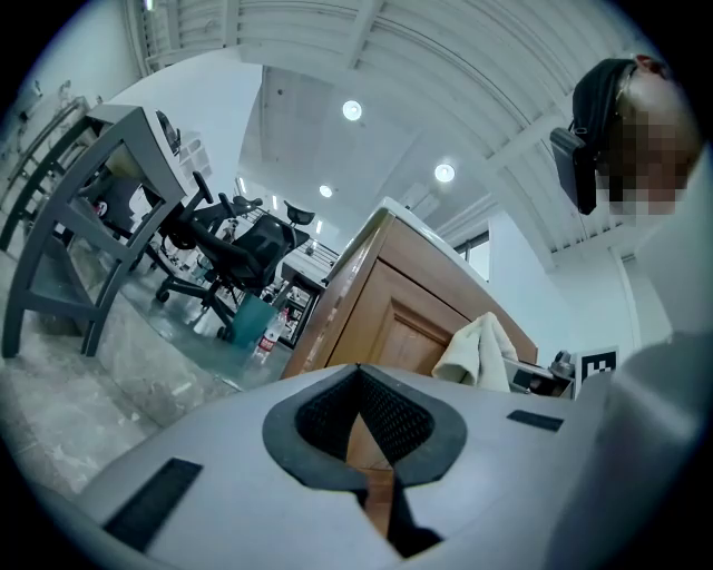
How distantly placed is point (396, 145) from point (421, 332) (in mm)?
6068

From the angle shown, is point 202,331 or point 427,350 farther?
point 202,331

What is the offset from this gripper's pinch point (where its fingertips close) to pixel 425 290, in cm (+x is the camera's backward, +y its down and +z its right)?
(-10.2, -4.1, 8.3)

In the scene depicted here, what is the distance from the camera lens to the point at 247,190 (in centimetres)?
689.7

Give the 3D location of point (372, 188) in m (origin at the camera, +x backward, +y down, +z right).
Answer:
(-6.020, -3.566, 0.633)

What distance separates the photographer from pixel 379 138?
170.65 inches

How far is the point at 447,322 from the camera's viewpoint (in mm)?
213

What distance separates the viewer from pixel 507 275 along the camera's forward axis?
2778mm

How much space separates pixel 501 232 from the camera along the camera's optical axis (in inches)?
131.98

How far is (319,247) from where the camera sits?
23.981 ft

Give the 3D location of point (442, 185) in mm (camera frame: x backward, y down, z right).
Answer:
(-4633, -3066, 2778)

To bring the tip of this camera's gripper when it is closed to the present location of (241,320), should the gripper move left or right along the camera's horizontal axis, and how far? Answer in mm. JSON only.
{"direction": "left", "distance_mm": 674}

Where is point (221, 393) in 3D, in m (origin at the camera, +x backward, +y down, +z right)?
(-0.376, 0.349, -0.416)

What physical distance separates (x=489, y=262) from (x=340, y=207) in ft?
20.43

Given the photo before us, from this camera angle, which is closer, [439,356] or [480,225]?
[439,356]

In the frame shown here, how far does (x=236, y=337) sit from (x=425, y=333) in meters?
1.01

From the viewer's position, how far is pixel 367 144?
462.5 cm

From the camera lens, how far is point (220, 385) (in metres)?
0.38

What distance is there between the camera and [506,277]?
278.3cm

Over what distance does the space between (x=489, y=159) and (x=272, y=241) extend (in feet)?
8.32

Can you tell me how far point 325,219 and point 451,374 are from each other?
855.1cm

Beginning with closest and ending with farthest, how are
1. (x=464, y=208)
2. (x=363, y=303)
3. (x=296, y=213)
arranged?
(x=363, y=303), (x=296, y=213), (x=464, y=208)

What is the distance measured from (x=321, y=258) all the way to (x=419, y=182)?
4.79 m

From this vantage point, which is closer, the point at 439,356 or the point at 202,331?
the point at 439,356

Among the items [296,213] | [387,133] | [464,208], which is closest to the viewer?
[296,213]

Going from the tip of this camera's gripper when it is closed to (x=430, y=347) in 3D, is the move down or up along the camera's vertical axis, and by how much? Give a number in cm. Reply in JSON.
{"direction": "down", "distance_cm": 3.5}

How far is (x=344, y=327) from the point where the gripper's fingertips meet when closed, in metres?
0.06
